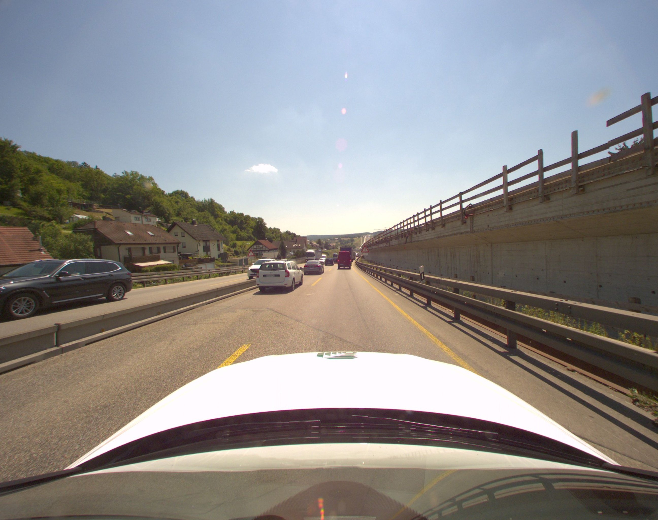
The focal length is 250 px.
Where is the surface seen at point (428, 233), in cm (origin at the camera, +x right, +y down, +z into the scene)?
(698, -180, 1807)

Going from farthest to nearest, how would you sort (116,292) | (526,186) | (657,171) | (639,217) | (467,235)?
(467,235) → (116,292) → (526,186) → (639,217) → (657,171)

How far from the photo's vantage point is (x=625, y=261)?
22.0 feet

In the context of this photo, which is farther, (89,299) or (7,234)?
(7,234)

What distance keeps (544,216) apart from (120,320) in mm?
12127

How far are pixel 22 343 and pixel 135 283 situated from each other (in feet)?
26.0

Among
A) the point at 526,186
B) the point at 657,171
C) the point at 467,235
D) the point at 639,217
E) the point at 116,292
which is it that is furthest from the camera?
the point at 467,235

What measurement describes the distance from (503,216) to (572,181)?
314 cm

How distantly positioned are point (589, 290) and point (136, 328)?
12.7 meters

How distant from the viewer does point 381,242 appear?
37.8 metres

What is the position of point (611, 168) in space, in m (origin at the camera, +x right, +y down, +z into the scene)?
(6.86, -2.19, 6.07)

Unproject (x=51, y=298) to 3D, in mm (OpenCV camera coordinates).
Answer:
(-8676, 1223, 7564)

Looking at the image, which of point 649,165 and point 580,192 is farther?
point 580,192

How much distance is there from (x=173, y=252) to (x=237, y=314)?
5052cm

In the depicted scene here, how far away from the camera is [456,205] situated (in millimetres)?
13708

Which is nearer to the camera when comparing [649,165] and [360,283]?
[649,165]

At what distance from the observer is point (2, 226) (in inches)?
1356

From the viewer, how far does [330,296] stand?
993 cm

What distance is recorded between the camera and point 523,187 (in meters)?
8.69

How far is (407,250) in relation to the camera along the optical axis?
27384 millimetres

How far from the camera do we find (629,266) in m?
6.62

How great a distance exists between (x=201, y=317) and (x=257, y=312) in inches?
56.7

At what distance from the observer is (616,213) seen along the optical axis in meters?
6.08
